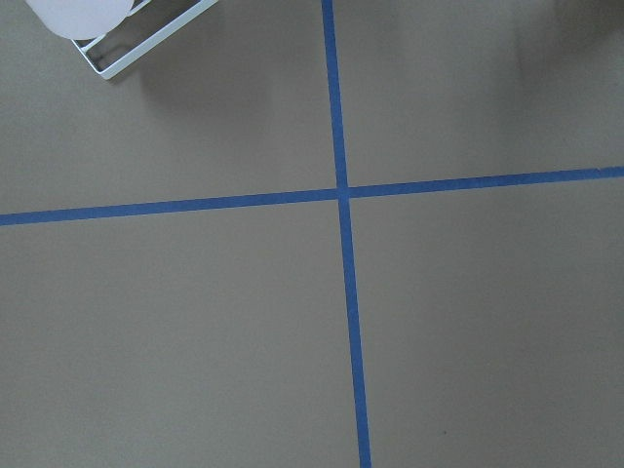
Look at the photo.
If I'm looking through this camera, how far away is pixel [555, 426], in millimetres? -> The depth of pixel [555, 426] is 401 mm.
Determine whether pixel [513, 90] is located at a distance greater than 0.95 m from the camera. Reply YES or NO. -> NO
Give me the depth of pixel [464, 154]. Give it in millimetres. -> From the lens, pixel [464, 154] is about 408 mm away.
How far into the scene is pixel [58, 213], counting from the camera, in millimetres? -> Measured from the camera, pixel [58, 213] is 405 mm away.
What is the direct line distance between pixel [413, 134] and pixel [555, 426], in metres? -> The 3D distance between pixel [413, 134] and pixel [555, 426] comes to 0.289 m.
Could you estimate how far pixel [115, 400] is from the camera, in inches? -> The distance from the camera to pixel [115, 400] is 15.8 in.
